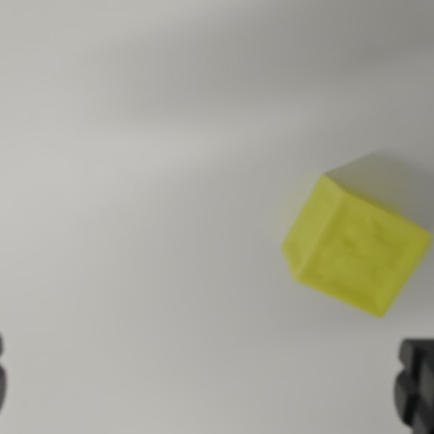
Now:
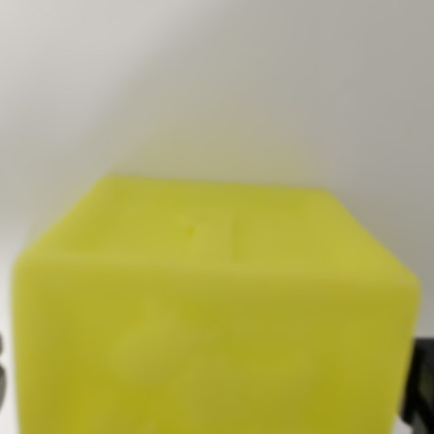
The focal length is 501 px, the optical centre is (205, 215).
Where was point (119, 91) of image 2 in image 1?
[344, 147]
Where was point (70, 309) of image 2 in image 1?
[347, 210]
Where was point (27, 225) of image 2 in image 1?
[286, 179]
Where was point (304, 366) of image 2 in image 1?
[396, 248]
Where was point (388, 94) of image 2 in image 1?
[431, 185]
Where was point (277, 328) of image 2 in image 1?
[394, 235]
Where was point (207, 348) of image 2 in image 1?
[374, 233]
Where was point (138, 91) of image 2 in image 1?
[350, 150]
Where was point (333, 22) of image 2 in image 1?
[424, 155]
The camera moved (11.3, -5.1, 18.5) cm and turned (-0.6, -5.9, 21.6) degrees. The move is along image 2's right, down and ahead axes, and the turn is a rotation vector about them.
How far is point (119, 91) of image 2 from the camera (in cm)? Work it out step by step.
Same point in image 1: (344, 147)
Lens distortion: small
Corrected for the turn = (344, 147) rotated by (0.6, 5.9, -21.6) degrees = (363, 82)
Shift in x = 363 − 119 = 244 px
Pixels from centre = 363 − 205 = 158 px
Depth = (focal length × move right − pixels from centre × move ahead) ÷ shift = (501 × 11.3 − 158 × 18.5) ÷ 244 = (5661.3 − 2923) ÷ 244 = 2738.3 ÷ 244 = 11.2 cm
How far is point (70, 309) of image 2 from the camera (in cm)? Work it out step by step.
Same point in image 1: (347, 210)
Lens distortion: small
Corrected for the turn = (347, 210) rotated by (0.6, 5.9, -21.6) degrees = (390, 141)
Shift in x = 390 − 70 = 320 px
Pixels from centre = 390 − 205 = 185 px
Depth = (focal length × move right − pixels from centre × move ahead) ÷ shift = (501 × 11.3 − 185 × 18.5) ÷ 320 = (5661.3 − 3422.5) ÷ 320 = 2238.8 ÷ 320 = 7.0 cm
